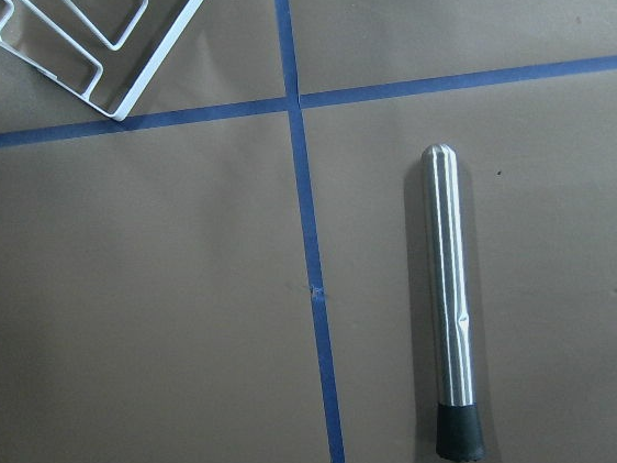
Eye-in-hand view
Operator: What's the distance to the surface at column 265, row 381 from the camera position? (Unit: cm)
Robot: 35.6 centimeters
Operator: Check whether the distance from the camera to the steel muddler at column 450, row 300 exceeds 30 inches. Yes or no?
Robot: no
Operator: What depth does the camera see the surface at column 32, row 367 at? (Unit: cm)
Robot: 36.2 centimeters
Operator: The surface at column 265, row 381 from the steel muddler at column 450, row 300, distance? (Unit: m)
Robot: 0.139 meters
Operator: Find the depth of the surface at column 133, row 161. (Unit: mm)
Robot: 362 millimeters
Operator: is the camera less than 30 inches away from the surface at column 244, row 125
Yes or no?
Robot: yes
